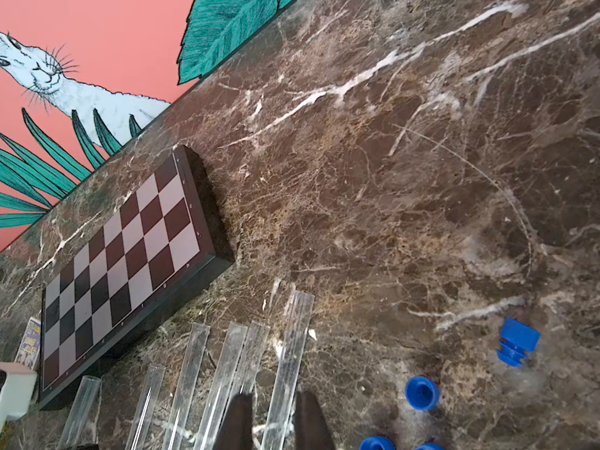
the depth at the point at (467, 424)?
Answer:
Approximately 20.5 centimeters
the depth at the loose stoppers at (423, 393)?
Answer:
Approximately 21.1 centimeters
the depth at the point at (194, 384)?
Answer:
Approximately 30.7 centimeters
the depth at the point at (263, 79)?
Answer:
Approximately 37.7 centimeters
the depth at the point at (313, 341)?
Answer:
Approximately 26.3 centimeters
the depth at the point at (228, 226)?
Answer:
Approximately 34.2 centimeters
